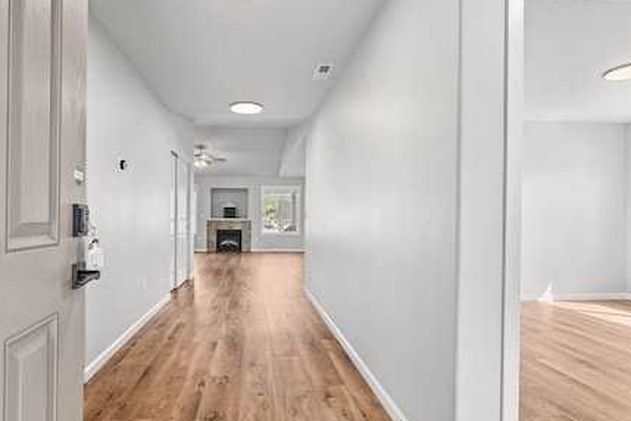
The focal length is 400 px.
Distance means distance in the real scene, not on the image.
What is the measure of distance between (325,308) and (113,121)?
8.95 ft

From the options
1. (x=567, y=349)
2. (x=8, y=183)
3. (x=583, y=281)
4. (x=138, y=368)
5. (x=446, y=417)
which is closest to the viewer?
(x=8, y=183)

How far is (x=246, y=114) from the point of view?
519cm

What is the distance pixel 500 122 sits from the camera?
5.17 feet

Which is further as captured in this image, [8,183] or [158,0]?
[158,0]

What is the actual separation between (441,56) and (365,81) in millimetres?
1251

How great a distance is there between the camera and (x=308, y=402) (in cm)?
235

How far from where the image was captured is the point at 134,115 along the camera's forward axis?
358 centimetres

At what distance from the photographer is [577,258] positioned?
5967 mm

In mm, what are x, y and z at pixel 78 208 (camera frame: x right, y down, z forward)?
(-622, -6, 1004)

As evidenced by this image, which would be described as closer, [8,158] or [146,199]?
[8,158]

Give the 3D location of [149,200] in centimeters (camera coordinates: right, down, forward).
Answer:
(-175, -10, 408)

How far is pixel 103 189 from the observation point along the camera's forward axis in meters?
2.80

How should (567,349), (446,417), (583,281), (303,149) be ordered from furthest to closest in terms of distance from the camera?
(303,149), (583,281), (567,349), (446,417)

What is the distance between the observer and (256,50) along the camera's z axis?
126 inches

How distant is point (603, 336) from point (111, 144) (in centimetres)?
481

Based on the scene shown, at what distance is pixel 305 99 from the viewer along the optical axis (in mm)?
4554

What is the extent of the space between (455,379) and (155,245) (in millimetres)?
3639

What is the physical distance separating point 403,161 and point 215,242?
10879 mm

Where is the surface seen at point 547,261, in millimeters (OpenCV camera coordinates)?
(3265, 721, 5912)

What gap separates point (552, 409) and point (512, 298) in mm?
1340

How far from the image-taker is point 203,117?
5604 mm
